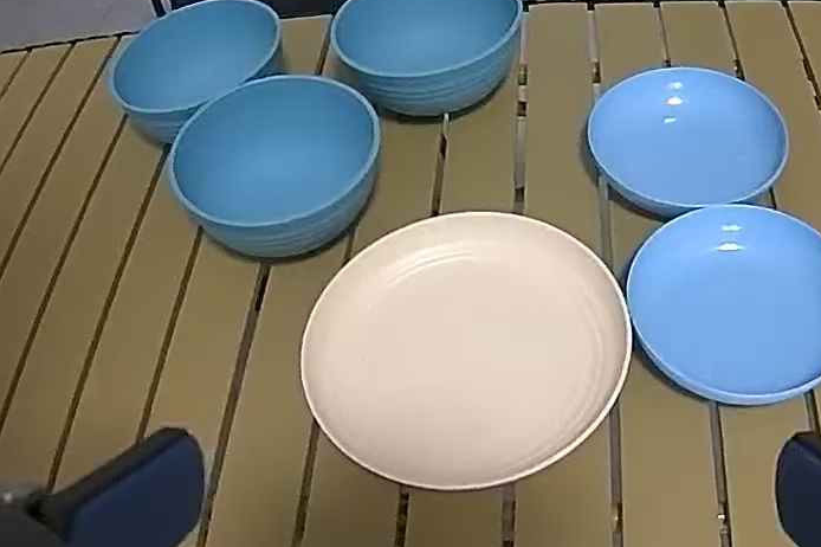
**Question:** Relative position in the image: is the white plate at <467, 351> right or left of the blue plate at <743, 303>?
**Answer:** left

**Question:** At a 25 cm opening, is the white plate at <467, 351> narrow enough for the gripper fingers?
**Answer:** yes

